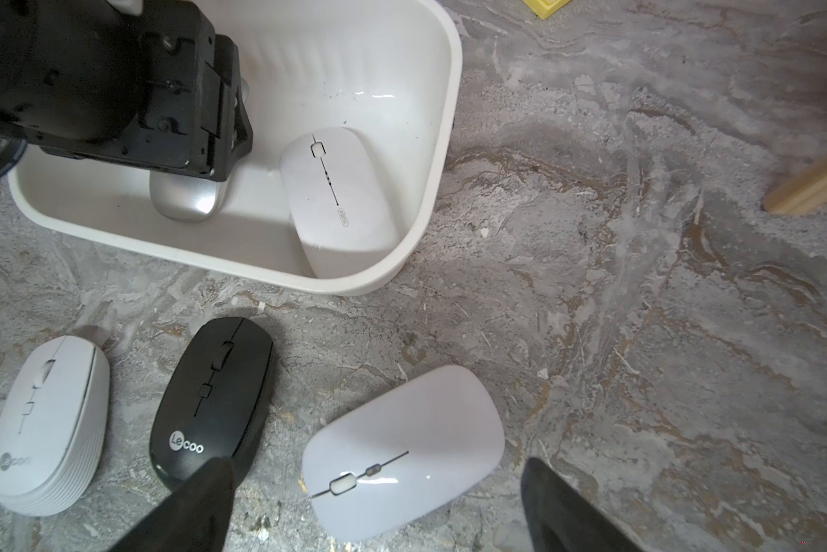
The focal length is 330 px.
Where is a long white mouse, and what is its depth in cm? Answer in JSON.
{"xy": [342, 216], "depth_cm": 19.3}
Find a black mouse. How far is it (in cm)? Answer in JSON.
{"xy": [212, 410], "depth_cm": 18.0}
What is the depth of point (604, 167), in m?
0.21
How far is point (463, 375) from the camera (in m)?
0.18
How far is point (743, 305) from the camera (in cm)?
18.5
